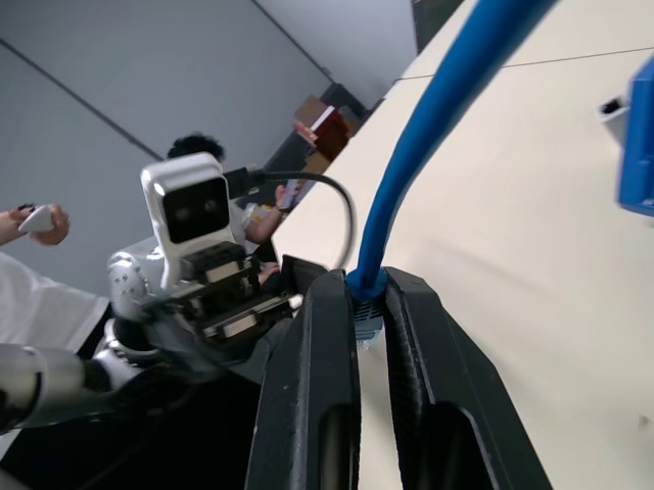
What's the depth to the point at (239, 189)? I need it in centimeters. Approximately 25.2 centimeters
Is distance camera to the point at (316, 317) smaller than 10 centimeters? Yes
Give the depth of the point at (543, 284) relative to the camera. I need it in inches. Approximately 9.8 inches
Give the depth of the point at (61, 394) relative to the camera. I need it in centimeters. Approximately 29.9 centimeters
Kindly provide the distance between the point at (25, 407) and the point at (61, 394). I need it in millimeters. Approximately 24 millimeters
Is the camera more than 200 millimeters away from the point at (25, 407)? Yes
